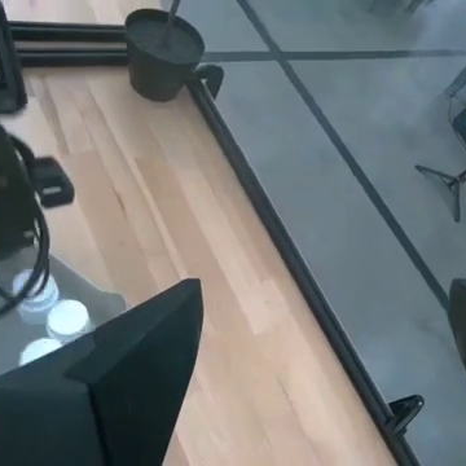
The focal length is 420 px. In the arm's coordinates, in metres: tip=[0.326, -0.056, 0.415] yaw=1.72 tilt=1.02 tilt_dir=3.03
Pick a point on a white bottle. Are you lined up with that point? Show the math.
White bottle: pixel (69, 321)
Going straight down, the gripper lands: below the picture
Gap right in the picture ≈ -0.100 m
Gap up in the picture ≈ 0.116 m
Picture right, in the arm's axes = (cos(yaw), sin(yaw)) = (cos(1.72), sin(1.72)) = (-0.149, 0.989)
Picture up, in the arm's axes = (-sin(yaw), cos(yaw)) = (-0.989, -0.149)
Move = gap right * picture right + gap up * picture up = -0.100 * (-0.149, 0.989) + 0.116 * (-0.989, -0.149) = (-0.100, -0.116) m
Goal = tip + move = (0.326, -0.056) + (-0.100, -0.116) = (0.226, -0.172) m
Distance to move = sqrt((-0.100)^2 + (-0.116)^2) = 0.153 m
Lined up (within 0.02 m)? 0.153 >= 0.02, so no
